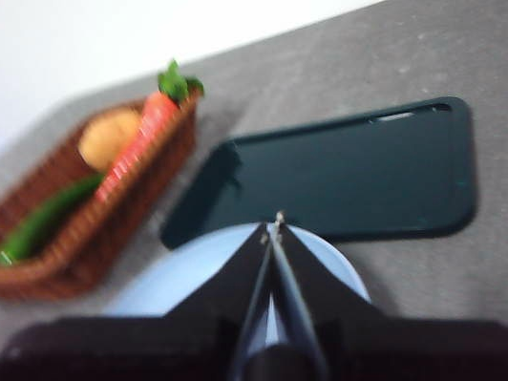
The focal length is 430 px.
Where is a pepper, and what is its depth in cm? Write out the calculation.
Pixel: (46, 218)
Edges: (38, 206), (58, 227)
Apparent size = √((58 - 38)² + (227 - 206)²) = 29 px
Actual size ≈ 3.0 cm
Distance = focal length × actual size / apparent size = 430 × 3.0 / 29 = 44.5 cm
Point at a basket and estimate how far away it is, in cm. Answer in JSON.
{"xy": [65, 277], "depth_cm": 33.5}
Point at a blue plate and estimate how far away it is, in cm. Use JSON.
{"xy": [179, 281], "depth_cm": 32.5}
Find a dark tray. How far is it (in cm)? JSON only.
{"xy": [341, 171], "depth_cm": 36.3}
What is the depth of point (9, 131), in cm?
113.2
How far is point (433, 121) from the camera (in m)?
0.37
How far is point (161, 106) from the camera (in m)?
0.49
